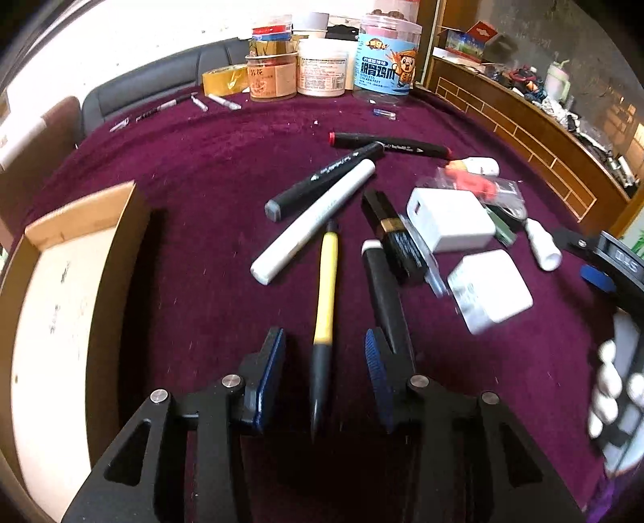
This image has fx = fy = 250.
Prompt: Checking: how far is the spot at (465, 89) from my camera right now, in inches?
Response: I'd estimate 29.5 inches.

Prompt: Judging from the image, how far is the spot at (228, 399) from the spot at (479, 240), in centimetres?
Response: It's about 18.5 centimetres.

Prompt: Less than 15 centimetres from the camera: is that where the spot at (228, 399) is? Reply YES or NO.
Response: YES

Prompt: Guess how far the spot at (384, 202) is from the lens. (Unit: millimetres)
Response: Its depth is about 169 millimetres.

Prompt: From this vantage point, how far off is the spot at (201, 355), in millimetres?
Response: Somewhere near 118 millimetres.

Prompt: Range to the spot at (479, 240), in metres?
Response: Depth: 0.158 metres.

